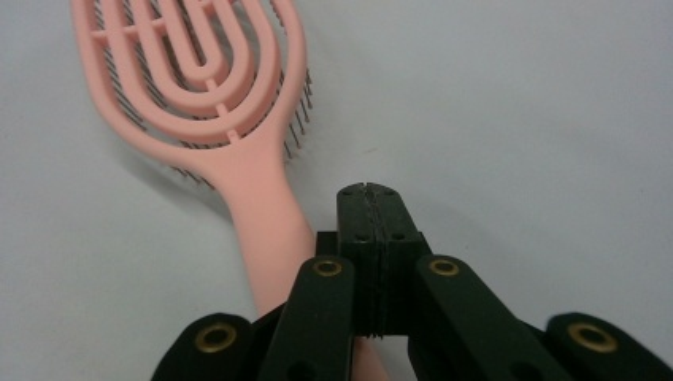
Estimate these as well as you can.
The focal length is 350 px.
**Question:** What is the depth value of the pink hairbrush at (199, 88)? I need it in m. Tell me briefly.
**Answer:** That's 0.114 metres.

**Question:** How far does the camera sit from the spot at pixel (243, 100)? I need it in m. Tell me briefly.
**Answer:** The camera is 0.115 metres from the spot at pixel (243, 100).

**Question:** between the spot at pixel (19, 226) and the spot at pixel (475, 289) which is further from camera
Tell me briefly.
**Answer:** I'd go with the spot at pixel (19, 226).

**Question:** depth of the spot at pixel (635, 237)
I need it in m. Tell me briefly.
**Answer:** It's roughly 0.127 metres from the lens.

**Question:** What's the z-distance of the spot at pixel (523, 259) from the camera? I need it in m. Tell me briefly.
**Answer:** It's about 0.122 metres away.

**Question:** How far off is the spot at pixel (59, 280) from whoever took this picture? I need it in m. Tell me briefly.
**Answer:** 0.112 metres.

